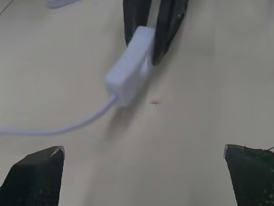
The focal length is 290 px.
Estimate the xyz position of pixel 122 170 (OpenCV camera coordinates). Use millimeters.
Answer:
(-10, 46, 193)

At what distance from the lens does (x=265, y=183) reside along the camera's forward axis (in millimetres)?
76

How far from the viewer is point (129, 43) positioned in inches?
8.78

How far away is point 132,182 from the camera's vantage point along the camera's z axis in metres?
0.186

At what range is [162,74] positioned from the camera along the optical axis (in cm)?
24.1

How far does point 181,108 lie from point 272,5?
0.474ft

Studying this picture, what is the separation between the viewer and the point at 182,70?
24.0cm

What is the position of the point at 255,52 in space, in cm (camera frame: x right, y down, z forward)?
(9.6, -4.1, 24.4)

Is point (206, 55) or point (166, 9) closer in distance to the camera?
point (166, 9)

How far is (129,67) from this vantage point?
0.197 metres

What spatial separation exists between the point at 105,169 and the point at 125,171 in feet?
0.046

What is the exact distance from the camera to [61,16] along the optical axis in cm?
32.8

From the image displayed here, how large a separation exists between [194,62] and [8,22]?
22.7 centimetres

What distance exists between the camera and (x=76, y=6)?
0.335m

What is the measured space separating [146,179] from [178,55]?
4.50 inches

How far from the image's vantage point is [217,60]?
24.3 cm

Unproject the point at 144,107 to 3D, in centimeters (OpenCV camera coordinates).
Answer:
(0.5, 0.4, 22.4)

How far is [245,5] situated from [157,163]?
183mm

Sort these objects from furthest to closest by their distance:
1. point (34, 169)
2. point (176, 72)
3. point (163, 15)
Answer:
1. point (176, 72)
2. point (163, 15)
3. point (34, 169)

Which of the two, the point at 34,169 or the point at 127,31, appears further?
the point at 127,31

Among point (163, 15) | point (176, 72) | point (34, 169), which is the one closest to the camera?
point (34, 169)

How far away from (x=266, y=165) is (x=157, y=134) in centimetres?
13.2
